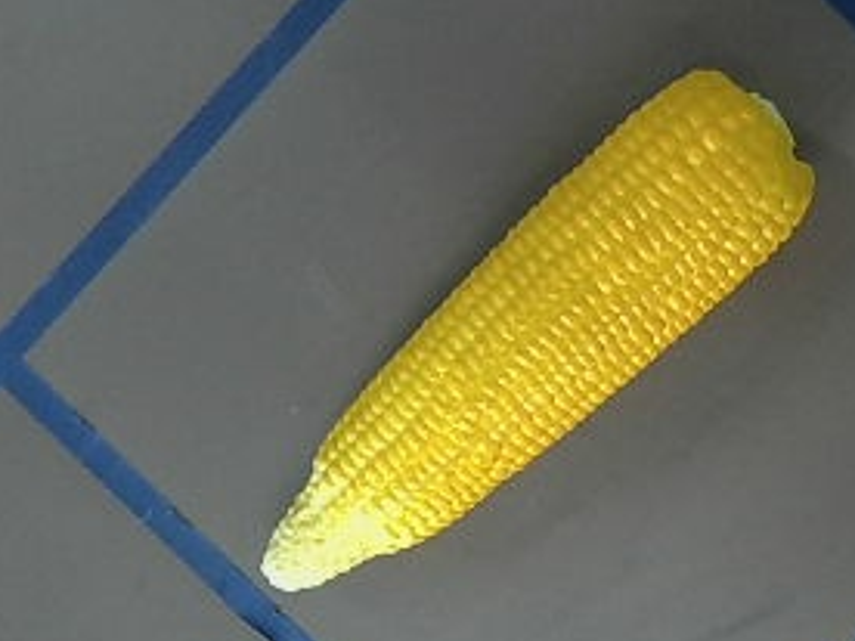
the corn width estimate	4.6 cm.
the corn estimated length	18.3 cm.
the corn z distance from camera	35.5 cm.
